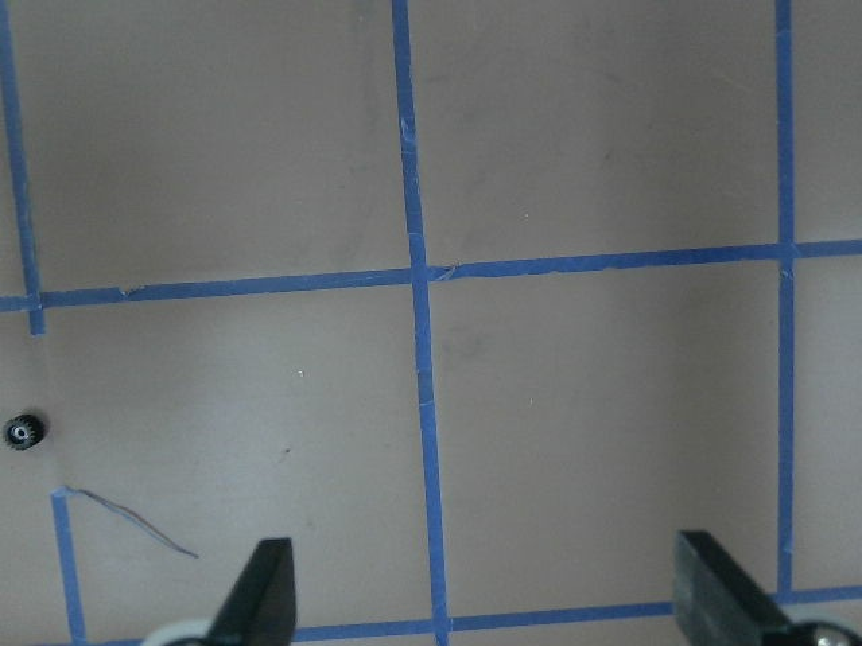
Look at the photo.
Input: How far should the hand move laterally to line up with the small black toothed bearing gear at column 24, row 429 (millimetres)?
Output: left: 274
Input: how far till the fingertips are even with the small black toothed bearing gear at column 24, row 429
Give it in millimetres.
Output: 235
